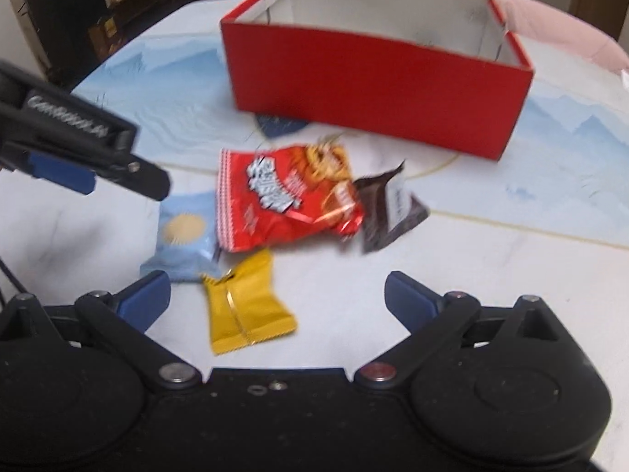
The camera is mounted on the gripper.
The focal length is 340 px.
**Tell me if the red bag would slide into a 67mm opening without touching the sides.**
Nope

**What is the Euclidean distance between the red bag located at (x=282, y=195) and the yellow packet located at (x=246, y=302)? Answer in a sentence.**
The distance of the red bag from the yellow packet is about 83mm.

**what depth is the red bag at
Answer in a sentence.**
The z-distance from the camera to the red bag is 247mm.

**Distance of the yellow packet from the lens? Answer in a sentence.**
The camera is separated from the yellow packet by 204mm.

